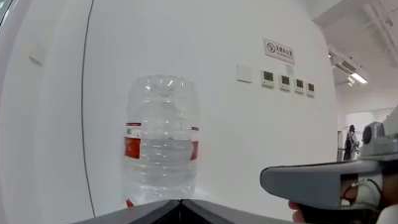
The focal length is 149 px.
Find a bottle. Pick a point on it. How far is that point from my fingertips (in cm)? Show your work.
Where the fingertips would meet: pixel (190, 191), depth ≈ 11.0 cm
Bottle: pixel (161, 142), depth ≈ 40.5 cm
Ahead = object depth - fingertip depth = 40.5 - 11.0 = 29.5 cm
Right of the fingertips ≈ -6.2 cm
Down from the fingertips ≈ 0.1 cm
Straight-line distance = sqrt(ahead^2 + right^2 + down^2) = sqrt(29.5^2 + (-6.2)^2 + 0.1^2) = 30.1 cm
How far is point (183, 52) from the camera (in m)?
0.683
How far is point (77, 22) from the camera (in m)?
0.583
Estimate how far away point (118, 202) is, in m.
0.577
